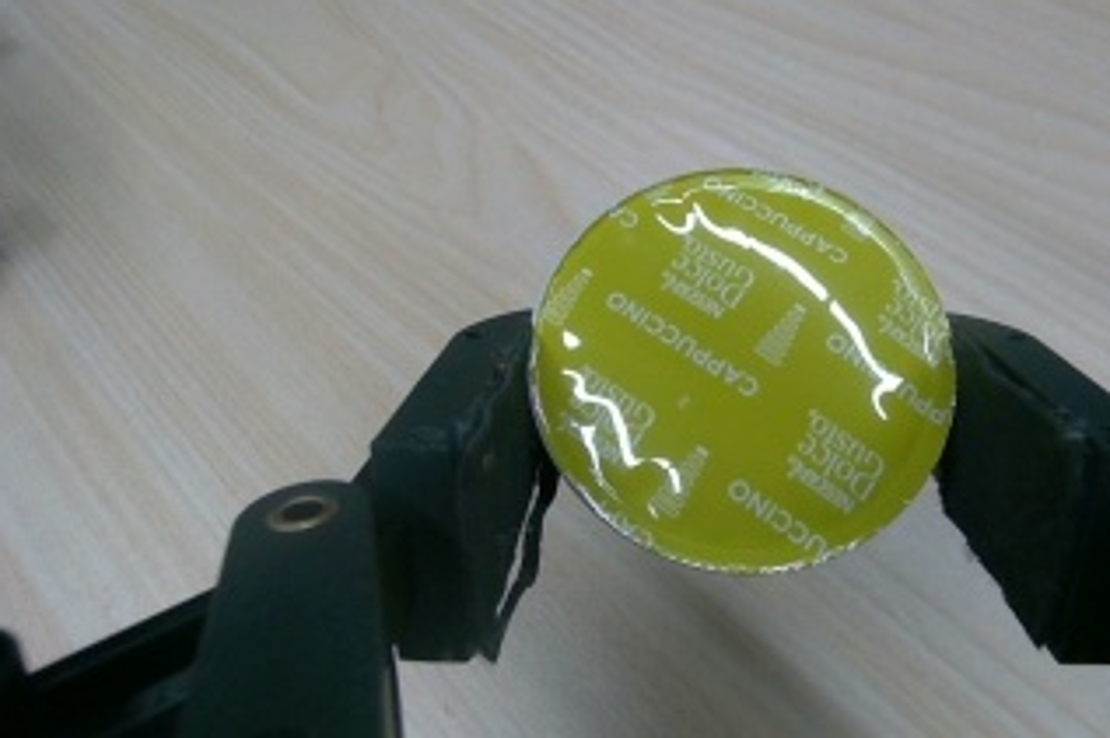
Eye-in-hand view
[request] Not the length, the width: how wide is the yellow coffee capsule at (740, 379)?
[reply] 0.050 meters
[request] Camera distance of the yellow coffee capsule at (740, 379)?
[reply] 0.087 meters
